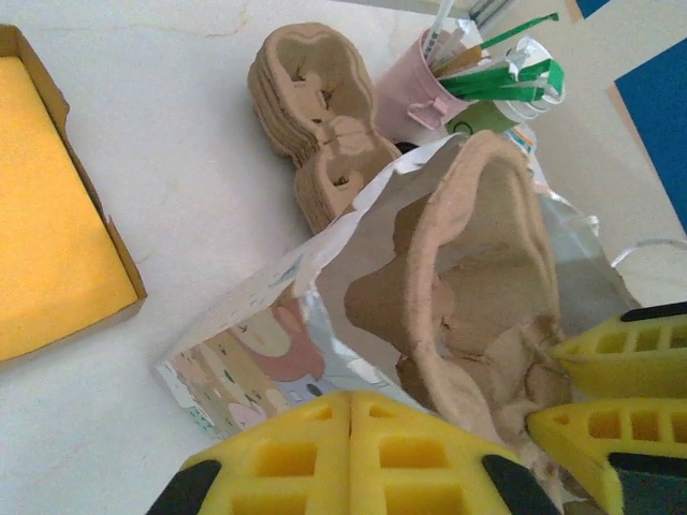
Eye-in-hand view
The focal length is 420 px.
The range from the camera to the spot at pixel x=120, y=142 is thirty-five centimetres.
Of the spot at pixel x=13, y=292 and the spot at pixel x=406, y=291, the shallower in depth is the spot at pixel x=406, y=291.
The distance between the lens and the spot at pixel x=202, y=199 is thirty-eight centimetres.
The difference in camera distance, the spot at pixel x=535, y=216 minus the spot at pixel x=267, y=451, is nine centimetres.
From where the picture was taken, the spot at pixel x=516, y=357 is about eighteen centimetres away.
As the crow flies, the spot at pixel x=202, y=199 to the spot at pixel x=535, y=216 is twenty-nine centimetres.
